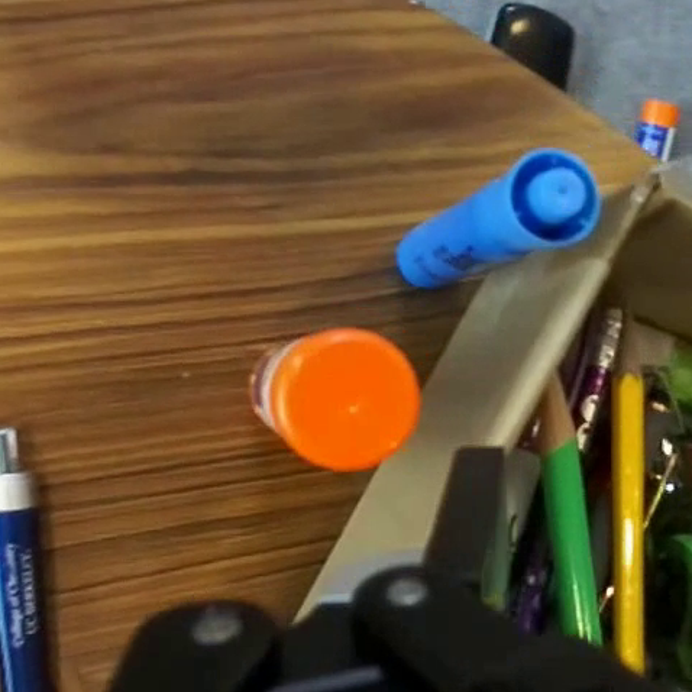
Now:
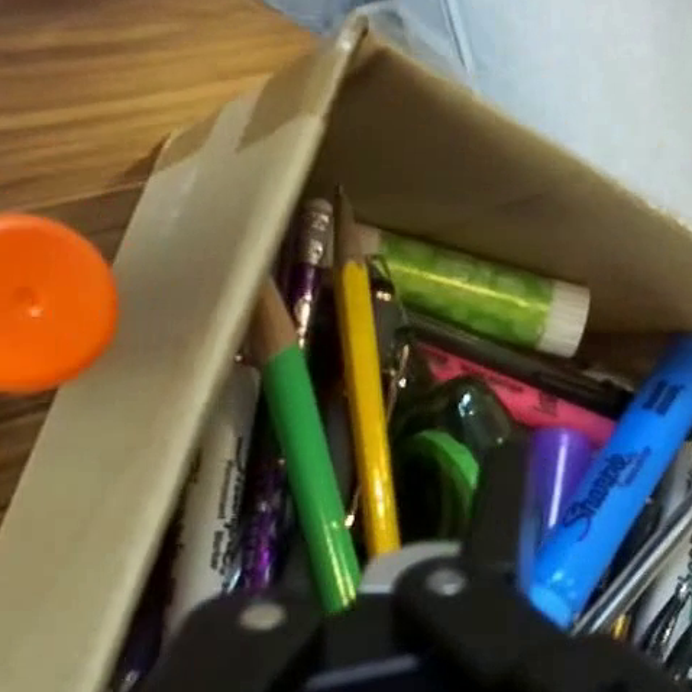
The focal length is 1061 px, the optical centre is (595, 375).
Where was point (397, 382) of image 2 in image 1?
[664, 486]
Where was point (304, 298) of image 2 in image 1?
[591, 397]
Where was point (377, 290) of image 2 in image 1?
[652, 401]
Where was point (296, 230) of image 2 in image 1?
[586, 340]
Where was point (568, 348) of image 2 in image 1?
out of view
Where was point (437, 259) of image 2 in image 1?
out of view
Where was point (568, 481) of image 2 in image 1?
out of view
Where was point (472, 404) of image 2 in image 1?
out of view
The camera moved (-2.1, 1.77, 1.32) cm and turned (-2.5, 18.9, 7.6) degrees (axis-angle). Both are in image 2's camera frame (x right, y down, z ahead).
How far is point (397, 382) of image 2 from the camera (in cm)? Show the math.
In image 1: (664, 486)
Lens distortion: small
With the camera's turn undone = (664, 486) rotated by (2.5, -18.9, -7.6) degrees = (320, 455)
Shift in x = 320 - 397 = -77 px
Pixels from centre = 320 - 595 = -275 px
Depth = (focal length * move right - pixels from centre * move ahead) / shift = (1061 * (-2.1) - (-275) * 1.32) / (-77) = (-2228.1 - (-363)) / (-77) = -1865.1 / (-77) = 24.2 cm
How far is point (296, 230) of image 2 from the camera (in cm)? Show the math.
In image 1: (586, 340)
Lens distortion: small
With the camera's turn undone = (586, 340) rotated by (2.5, -18.9, -7.6) degrees = (214, 316)
Shift in y = 316 - 230 = 86 px
Pixels from centre = 316 - 375 = -59 px
Depth = (focal length * move down - pixels from centre * move ahead) / shift = (1061 * 1.77 - (-59) * 1.32) / 86 = (1877.97 - (-77.88)) / 86 = 1955.85 / 86 = 22.7 cm
